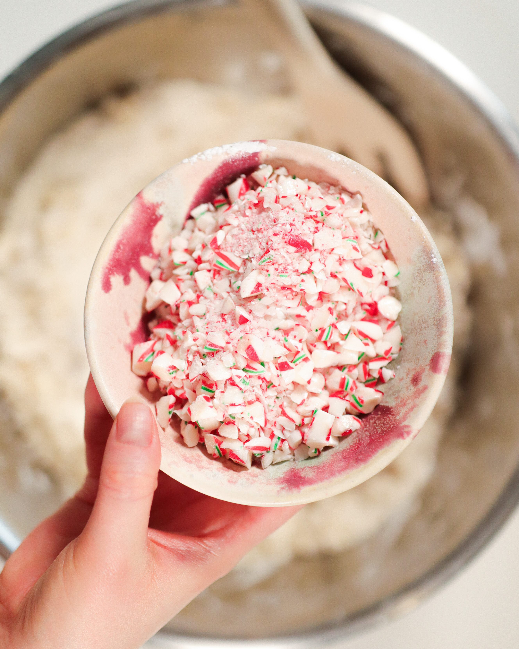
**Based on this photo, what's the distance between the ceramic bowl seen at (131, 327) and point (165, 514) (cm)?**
9.2 cm.

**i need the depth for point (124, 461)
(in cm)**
18.4 cm.

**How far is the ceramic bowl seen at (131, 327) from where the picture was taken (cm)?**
20.9 cm.

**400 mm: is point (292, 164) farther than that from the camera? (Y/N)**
N.

